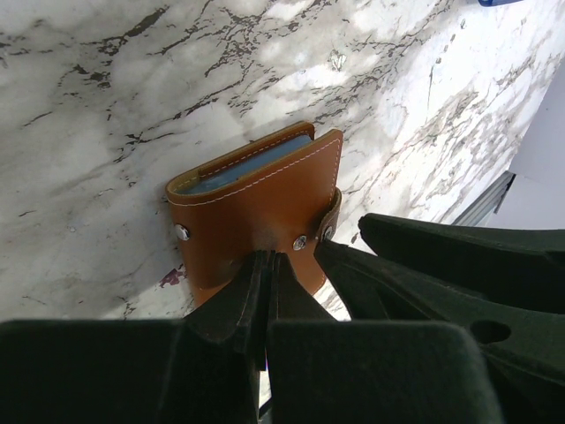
Which of the two, the point at x=64, y=276 or the point at x=21, y=125, is further from the camera?
Answer: the point at x=64, y=276
Which of the two, the point at x=485, y=308 or the point at x=505, y=190, is further from the camera?
Answer: the point at x=505, y=190
Which of the two, the point at x=219, y=190 or the point at x=300, y=185, is further from the camera?
Answer: the point at x=300, y=185
What's the camera's distance to the point at x=298, y=210?
Answer: 6.0 inches
Estimate, in the real 3D scene, the distance from the point at x=298, y=210 to the point at x=64, y=276.
Answer: 3.5 inches
Distance from the point at x=485, y=308 to the point at x=219, y=190?
Answer: 3.5 inches
The point at x=505, y=190 from the point at x=21, y=125, distance?
Answer: 28.7 inches
